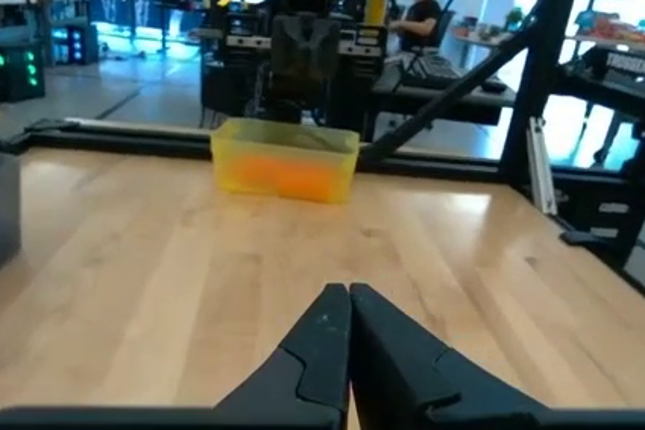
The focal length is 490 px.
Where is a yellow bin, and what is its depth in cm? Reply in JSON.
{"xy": [284, 160], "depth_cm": 58.2}
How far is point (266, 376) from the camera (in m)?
0.065
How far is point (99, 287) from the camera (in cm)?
39.9
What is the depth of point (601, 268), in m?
0.521
